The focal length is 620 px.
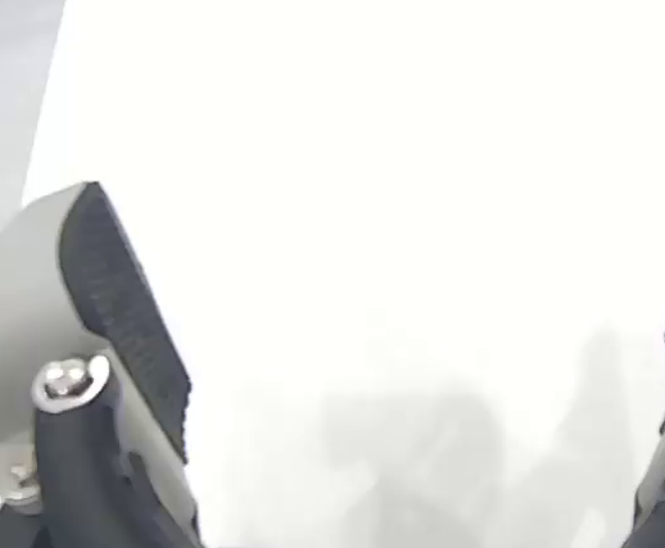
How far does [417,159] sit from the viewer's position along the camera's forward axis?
8.87 inches

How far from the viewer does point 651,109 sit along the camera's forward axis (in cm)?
21.3

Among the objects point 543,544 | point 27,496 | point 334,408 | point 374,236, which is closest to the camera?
point 27,496

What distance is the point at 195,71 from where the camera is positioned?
0.271 m

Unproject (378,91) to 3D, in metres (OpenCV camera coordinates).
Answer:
(0.019, -0.074, 0.244)

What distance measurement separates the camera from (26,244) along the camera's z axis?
96 mm

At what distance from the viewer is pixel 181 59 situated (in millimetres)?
276

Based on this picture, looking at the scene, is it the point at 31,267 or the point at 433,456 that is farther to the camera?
the point at 433,456

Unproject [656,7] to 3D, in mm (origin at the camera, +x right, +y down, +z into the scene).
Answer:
(135, -111, 233)

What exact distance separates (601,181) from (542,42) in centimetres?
7.1

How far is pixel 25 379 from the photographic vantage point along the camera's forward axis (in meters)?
0.086

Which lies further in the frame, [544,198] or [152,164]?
[152,164]

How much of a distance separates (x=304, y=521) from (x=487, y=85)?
0.168 metres

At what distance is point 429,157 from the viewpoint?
0.225 m

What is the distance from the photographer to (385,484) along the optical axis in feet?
0.592

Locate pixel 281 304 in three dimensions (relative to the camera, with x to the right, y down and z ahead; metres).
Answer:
(-0.017, 0.010, 0.212)

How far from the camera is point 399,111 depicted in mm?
237

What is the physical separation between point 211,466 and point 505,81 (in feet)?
0.570

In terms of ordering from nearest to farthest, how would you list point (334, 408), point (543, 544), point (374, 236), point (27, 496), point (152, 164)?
point (27, 496)
point (543, 544)
point (334, 408)
point (374, 236)
point (152, 164)

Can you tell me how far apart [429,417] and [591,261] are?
73mm

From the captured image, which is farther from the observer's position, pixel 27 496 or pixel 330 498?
pixel 330 498

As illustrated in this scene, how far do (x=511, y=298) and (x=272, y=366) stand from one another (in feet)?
0.261
